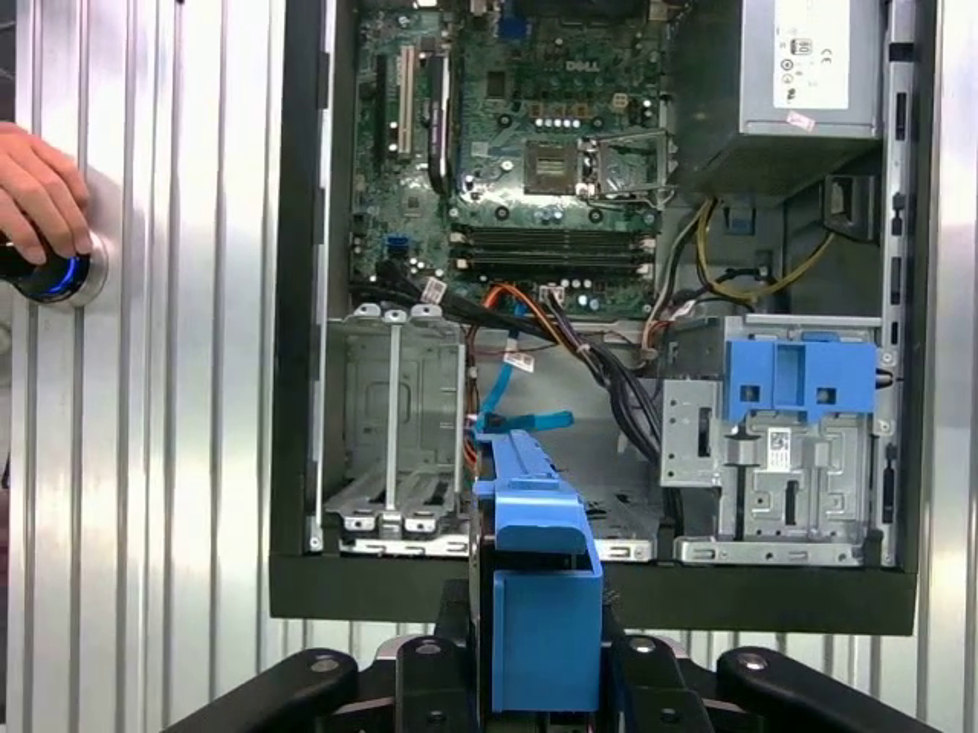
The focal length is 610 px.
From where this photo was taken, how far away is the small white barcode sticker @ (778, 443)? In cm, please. 33.9 cm
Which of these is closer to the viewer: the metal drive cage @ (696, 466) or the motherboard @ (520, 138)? the metal drive cage
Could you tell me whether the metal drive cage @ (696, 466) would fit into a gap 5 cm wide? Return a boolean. false
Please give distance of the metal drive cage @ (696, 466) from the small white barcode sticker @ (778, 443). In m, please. 0.048 m
